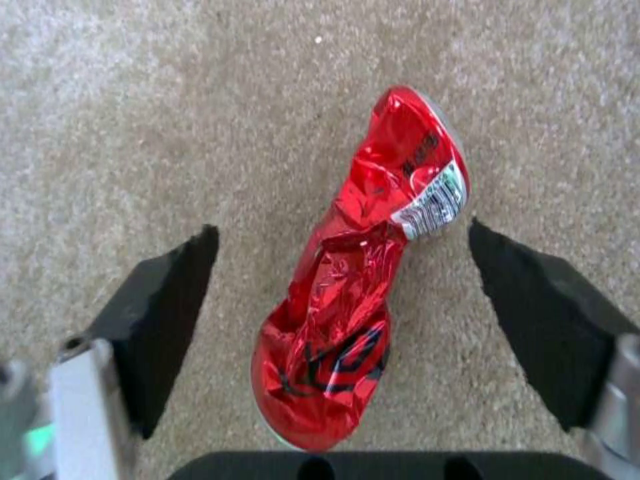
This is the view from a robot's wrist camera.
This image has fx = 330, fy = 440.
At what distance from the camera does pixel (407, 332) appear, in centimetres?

Looks like 16.8 centimetres.

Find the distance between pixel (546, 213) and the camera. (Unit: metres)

0.162 metres or so.

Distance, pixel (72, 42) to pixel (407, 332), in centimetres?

Around 30.6 centimetres.

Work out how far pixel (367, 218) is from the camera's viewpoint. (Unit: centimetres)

About 13.9 centimetres.

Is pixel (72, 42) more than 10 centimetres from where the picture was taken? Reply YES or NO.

YES.

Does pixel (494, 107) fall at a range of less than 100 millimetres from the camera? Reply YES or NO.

NO.

